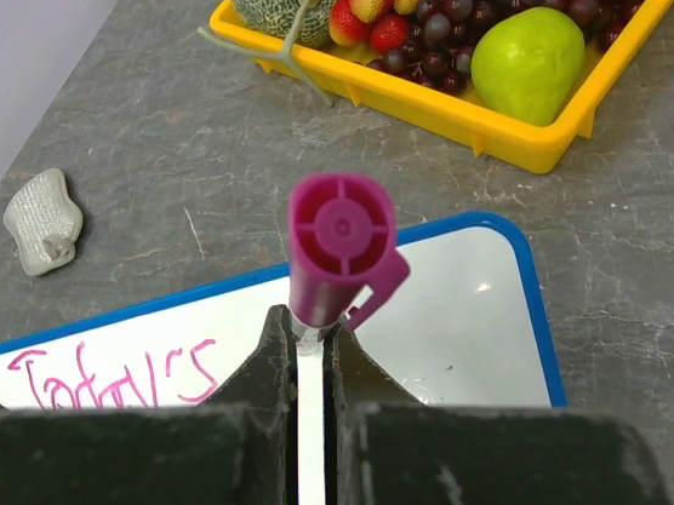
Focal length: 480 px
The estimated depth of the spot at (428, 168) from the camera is 383 millimetres.
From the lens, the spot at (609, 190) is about 324 millimetres away.
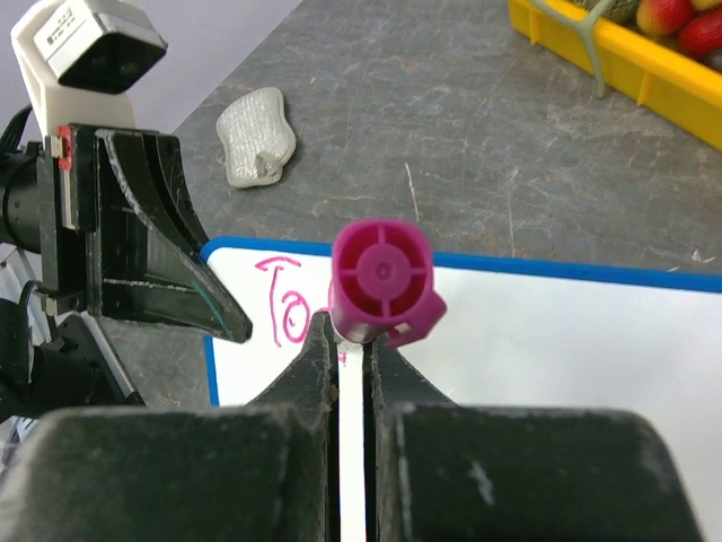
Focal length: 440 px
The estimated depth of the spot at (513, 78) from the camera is 418 millimetres.
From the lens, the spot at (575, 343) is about 166 millimetres away.
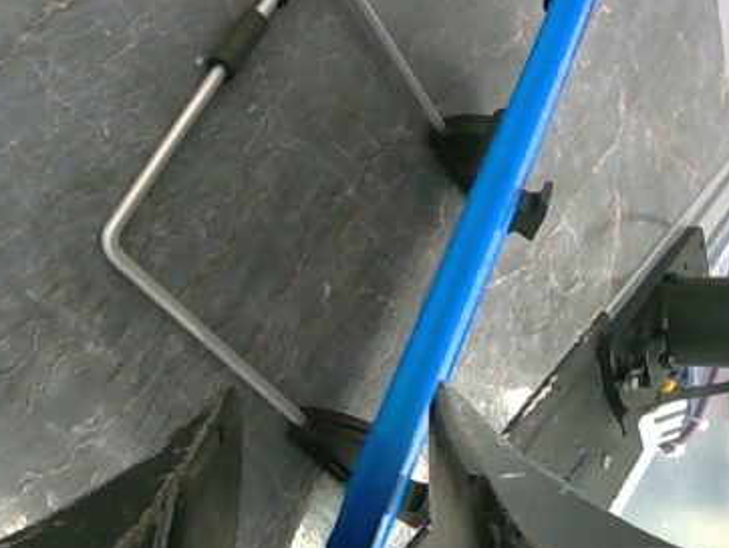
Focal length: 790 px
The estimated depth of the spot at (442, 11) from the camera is 369 millimetres.
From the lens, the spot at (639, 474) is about 541 millimetres away.
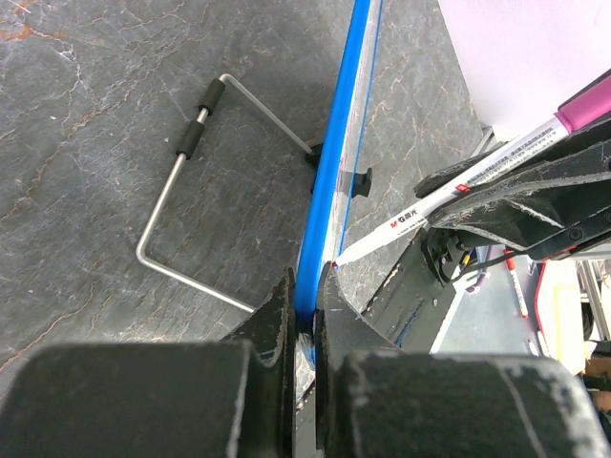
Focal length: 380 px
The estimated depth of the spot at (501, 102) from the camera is 682 millimetres.
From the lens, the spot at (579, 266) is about 1080 millimetres away.
